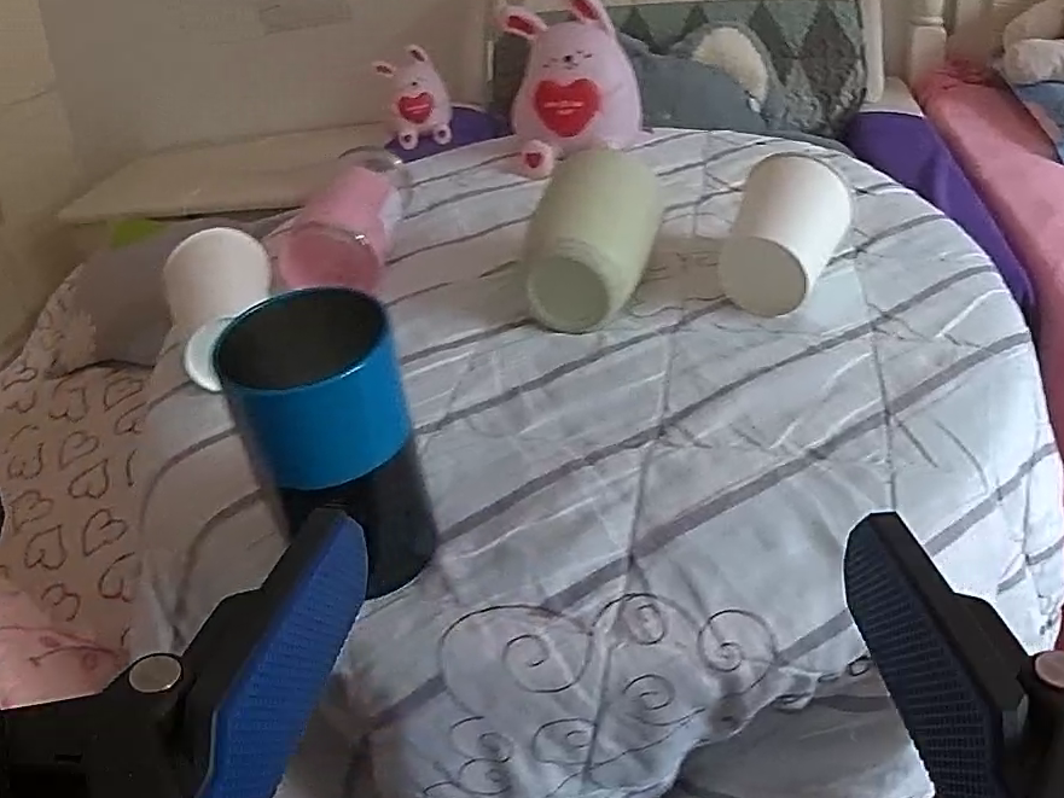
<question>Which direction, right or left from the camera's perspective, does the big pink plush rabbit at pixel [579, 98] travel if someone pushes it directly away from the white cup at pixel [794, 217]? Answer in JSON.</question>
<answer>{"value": "left"}</answer>
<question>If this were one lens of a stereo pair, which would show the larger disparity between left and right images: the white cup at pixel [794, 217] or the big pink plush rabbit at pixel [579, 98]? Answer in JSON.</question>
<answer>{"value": "the white cup"}</answer>
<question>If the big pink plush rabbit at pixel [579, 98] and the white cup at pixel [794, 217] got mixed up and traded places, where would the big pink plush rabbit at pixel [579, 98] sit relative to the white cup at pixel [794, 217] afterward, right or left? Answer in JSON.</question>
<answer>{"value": "right"}</answer>
